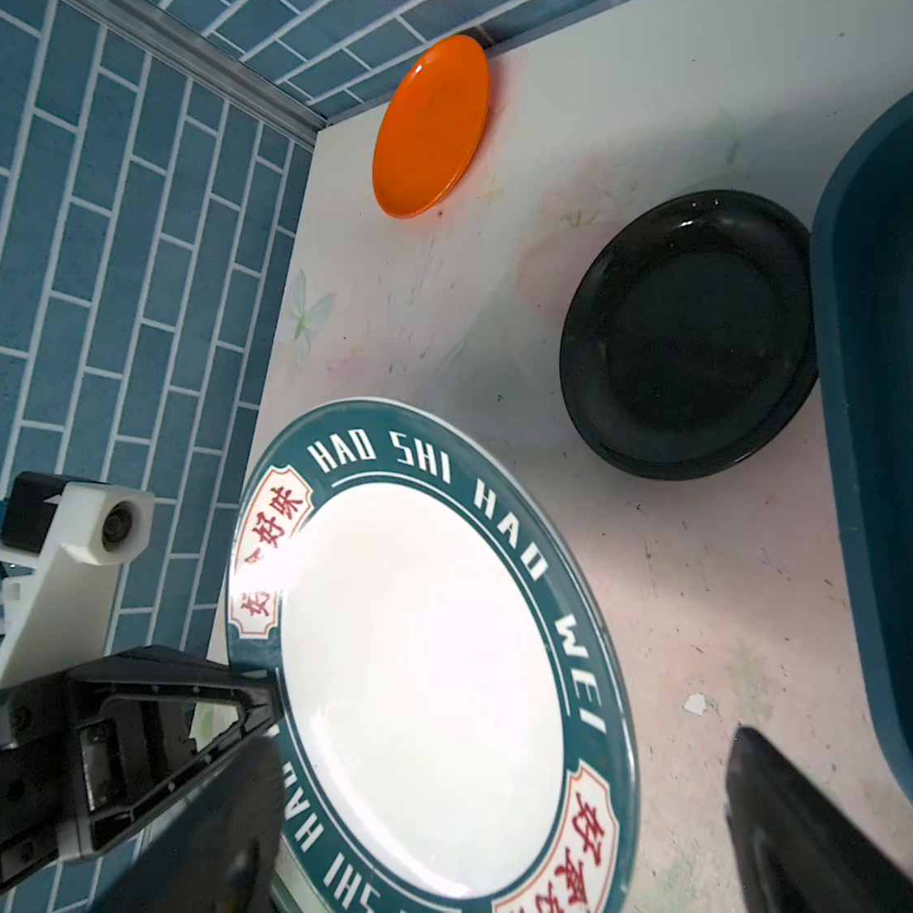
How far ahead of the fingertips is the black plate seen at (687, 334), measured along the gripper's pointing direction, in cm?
About 23.9 centimeters
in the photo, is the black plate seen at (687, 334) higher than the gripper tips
Yes
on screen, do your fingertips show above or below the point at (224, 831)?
Above
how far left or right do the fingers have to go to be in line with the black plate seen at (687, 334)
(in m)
0.112 meters to the right
